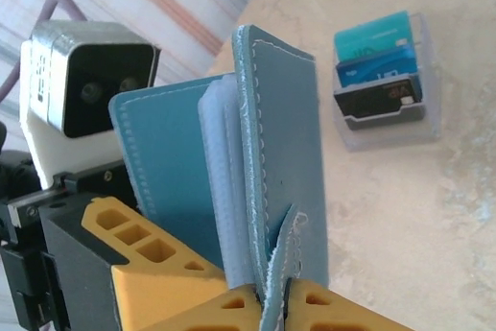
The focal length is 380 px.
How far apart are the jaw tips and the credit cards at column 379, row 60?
Around 14.3 inches to the credit cards at column 379, row 60.
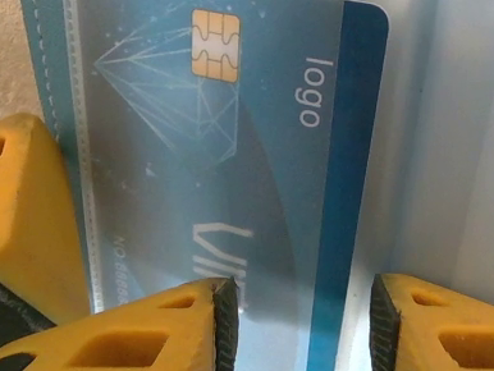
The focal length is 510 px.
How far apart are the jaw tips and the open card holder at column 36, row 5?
Around 2.9 inches to the open card holder at column 36, row 5.
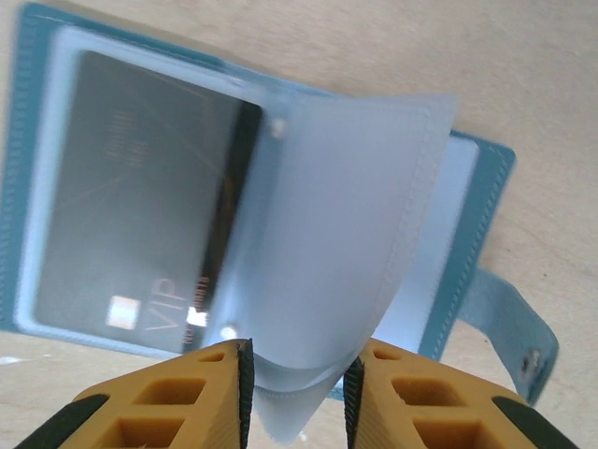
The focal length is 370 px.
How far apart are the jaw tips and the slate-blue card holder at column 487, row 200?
Around 3.2 inches to the slate-blue card holder at column 487, row 200.
